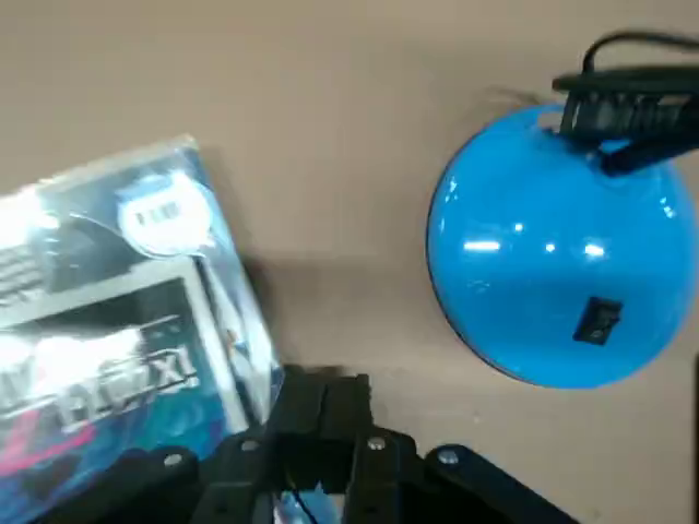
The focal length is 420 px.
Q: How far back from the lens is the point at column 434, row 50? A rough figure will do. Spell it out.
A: eight inches
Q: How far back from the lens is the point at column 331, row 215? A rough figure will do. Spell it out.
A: eight inches
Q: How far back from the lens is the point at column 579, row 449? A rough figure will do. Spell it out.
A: eight inches
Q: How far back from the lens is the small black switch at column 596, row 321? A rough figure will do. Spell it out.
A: seven inches
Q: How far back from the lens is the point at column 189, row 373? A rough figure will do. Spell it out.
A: six inches
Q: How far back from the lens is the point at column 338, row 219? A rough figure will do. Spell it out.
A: eight inches
